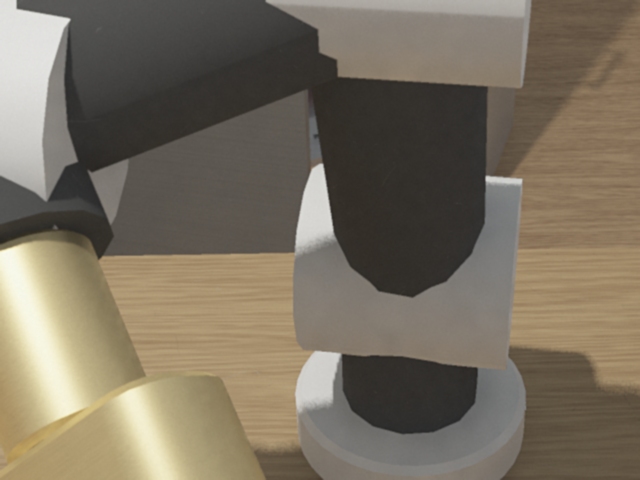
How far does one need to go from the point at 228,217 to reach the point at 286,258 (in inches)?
25.46

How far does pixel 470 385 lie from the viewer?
2.434 feet

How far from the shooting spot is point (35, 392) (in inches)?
18.25

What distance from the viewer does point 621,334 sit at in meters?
0.855

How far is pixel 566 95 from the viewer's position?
246.0cm

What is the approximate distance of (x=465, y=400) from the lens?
0.743 metres

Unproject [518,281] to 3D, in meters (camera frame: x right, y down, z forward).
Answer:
(0.138, 0.029, 0.903)

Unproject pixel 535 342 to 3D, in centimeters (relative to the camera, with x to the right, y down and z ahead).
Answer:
(14.1, 6.7, 85.1)

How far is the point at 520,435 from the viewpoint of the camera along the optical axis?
75.9 centimetres

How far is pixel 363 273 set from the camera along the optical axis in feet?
2.185

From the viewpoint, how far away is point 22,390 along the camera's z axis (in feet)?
1.527

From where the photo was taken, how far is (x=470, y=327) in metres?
0.668

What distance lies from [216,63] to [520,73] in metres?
0.116

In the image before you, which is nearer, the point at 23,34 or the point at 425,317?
the point at 23,34

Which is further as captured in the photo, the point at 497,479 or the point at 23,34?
the point at 497,479

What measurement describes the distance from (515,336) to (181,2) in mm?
438

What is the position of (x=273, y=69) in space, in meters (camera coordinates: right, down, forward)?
(-0.018, -0.066, 0.501)

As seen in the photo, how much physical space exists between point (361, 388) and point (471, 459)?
73 mm

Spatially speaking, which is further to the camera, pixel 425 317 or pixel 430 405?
pixel 430 405

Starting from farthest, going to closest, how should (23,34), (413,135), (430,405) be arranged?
(430,405) > (413,135) > (23,34)

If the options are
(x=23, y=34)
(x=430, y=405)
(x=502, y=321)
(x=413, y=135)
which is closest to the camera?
(x=23, y=34)

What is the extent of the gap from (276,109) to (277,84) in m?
0.959

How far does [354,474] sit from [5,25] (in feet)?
1.145
